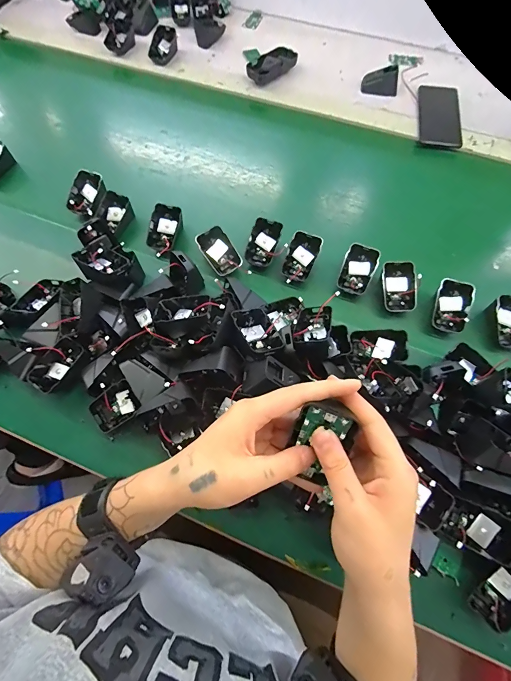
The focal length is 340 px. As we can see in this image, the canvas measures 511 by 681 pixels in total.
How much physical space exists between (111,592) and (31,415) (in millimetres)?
295

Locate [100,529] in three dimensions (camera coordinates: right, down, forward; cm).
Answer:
(-12.5, 15.3, 27.3)

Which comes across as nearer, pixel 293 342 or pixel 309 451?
pixel 309 451

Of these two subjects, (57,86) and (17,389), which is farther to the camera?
(57,86)

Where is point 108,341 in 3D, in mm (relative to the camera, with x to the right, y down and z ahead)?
(-185, 1, 427)

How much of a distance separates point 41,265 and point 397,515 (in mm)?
599

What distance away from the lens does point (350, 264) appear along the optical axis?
1.612ft

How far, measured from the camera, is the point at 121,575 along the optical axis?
9.62 inches

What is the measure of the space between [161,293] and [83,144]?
2.219ft

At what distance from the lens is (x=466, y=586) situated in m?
0.352

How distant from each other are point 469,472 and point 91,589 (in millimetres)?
365

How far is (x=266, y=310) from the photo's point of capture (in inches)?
17.69

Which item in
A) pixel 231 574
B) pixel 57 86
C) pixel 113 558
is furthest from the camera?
pixel 57 86

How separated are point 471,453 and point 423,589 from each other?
15.5 centimetres

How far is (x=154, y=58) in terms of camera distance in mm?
705

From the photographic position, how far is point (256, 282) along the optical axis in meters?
0.502

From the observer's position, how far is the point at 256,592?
41.0 cm

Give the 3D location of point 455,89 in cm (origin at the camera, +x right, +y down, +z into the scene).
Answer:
(38.9, -48.9, 65.9)

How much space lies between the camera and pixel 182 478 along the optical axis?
0.240 meters

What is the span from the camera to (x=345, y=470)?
233 mm

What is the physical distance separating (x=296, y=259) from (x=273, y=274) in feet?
0.132

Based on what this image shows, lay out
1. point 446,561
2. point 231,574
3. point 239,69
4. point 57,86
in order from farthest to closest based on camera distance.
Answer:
point 57,86 → point 239,69 → point 231,574 → point 446,561

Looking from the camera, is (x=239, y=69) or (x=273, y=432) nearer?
(x=273, y=432)
